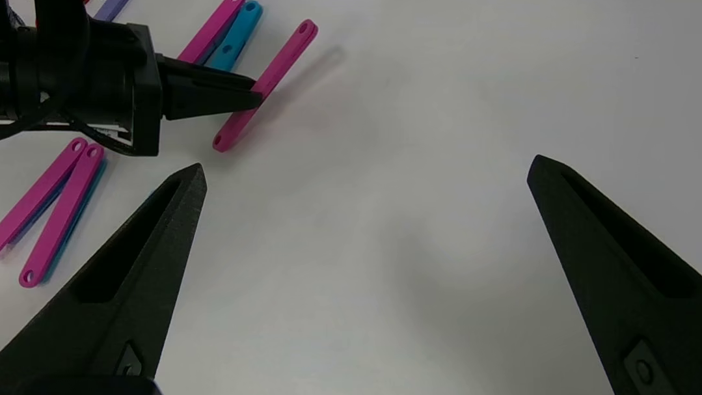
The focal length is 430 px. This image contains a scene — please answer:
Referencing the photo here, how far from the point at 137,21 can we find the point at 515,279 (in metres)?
0.43

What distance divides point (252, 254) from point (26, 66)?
0.585 ft

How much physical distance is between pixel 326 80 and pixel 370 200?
117 mm

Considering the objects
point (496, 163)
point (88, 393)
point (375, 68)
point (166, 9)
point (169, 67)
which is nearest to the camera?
point (88, 393)

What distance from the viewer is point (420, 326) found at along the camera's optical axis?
0.886 ft

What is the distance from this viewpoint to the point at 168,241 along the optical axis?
0.309 ft

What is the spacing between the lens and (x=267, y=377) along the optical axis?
275 millimetres

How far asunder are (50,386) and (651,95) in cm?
36.5

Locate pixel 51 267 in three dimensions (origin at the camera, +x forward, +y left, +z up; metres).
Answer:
(0.339, 0.248, -0.058)

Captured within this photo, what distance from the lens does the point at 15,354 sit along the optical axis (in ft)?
0.21

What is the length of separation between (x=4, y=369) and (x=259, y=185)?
272 millimetres

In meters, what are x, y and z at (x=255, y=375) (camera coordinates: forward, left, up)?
(0.277, 0.063, -0.117)

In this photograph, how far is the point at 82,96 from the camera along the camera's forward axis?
24.1 cm

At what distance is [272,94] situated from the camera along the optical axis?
1.188ft

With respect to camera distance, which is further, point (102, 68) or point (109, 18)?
point (109, 18)

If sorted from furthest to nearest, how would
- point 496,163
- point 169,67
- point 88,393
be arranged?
point 496,163 → point 169,67 → point 88,393

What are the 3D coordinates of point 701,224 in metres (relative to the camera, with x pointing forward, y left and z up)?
(0.265, -0.214, -0.017)

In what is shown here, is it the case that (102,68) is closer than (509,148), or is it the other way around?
(102,68)

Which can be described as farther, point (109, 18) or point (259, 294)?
point (109, 18)

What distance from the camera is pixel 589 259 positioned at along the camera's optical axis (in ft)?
0.31

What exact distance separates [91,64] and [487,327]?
0.28 meters

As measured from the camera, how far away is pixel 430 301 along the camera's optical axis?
27.5 centimetres

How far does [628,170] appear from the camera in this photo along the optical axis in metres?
0.28
